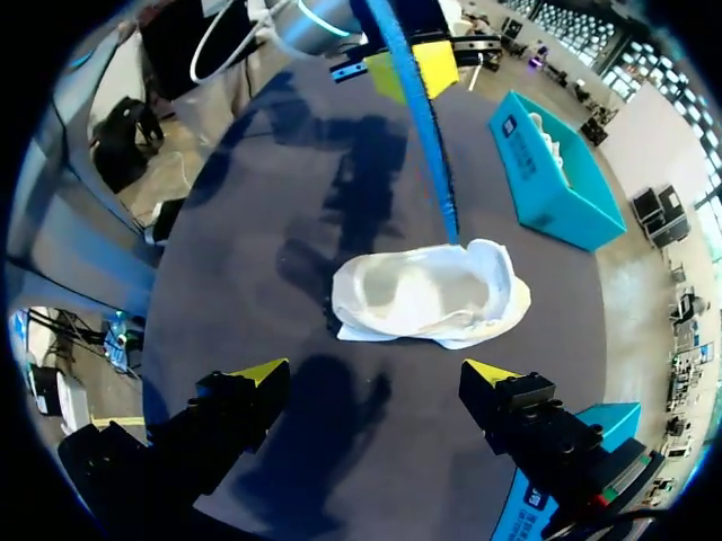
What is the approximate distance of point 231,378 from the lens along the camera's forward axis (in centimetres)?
7.2

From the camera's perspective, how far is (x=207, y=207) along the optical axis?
0.315 metres

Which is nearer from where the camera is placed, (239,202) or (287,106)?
(239,202)

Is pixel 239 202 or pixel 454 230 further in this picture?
pixel 239 202

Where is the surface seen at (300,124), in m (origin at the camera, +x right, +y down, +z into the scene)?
(-0.158, -0.317, 0.402)

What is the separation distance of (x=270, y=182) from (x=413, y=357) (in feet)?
1.161

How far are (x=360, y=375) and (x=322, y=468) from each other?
0.147 metres

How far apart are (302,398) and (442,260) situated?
0.776 feet

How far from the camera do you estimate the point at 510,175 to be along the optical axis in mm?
442

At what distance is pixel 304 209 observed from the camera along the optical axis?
1.122ft

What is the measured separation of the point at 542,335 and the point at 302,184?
1.622ft

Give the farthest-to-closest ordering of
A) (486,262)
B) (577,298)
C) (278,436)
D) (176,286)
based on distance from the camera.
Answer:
(577,298) → (176,286) → (278,436) → (486,262)

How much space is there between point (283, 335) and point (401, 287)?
161 millimetres

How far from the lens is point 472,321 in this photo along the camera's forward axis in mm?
231

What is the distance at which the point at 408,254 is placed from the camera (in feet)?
0.802

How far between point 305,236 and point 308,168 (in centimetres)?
13.5

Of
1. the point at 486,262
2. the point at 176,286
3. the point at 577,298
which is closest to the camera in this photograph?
the point at 486,262

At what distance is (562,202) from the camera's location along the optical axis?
317 millimetres

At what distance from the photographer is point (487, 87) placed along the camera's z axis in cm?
218.4

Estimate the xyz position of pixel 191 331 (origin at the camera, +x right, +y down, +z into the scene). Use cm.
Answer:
(-26.4, 7.8, 25.6)

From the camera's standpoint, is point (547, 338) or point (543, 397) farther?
point (547, 338)

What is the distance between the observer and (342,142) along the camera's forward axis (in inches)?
15.74

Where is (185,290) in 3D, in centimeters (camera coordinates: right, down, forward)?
(-28.6, 2.0, 27.1)
